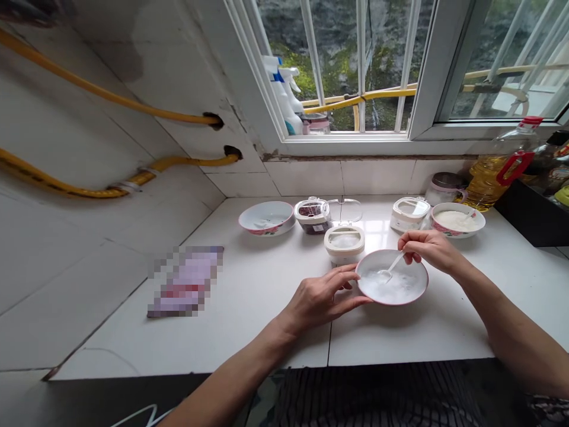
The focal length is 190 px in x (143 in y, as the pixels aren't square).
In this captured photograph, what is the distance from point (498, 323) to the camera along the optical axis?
0.492ft

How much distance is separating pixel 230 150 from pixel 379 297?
1.773 ft

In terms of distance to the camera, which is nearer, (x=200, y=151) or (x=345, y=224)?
(x=345, y=224)

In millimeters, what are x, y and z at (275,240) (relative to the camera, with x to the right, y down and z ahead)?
(-17, 87, 492)

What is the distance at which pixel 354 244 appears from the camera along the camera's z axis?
12.70 inches

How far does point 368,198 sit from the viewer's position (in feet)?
1.670

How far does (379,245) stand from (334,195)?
0.848 ft

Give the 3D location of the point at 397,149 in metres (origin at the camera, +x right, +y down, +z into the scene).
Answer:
(0.271, -0.222, 0.412)

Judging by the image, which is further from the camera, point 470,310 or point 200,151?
point 200,151

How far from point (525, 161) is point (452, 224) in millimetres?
231

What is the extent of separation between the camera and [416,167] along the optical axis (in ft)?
1.354

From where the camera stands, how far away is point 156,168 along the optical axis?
51.4cm

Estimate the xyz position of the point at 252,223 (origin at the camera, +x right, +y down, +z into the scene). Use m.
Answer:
(-0.069, 0.033, 0.529)

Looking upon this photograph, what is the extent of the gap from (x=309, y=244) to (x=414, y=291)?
0.828ft

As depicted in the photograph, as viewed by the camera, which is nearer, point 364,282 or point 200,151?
point 364,282

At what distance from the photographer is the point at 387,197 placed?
0.486 meters

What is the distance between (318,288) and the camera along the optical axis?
0.260 meters

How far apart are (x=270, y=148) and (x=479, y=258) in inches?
23.98

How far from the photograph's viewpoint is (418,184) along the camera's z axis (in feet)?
1.469

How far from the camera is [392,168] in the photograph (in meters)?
0.437

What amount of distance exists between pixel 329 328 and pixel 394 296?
0.120m
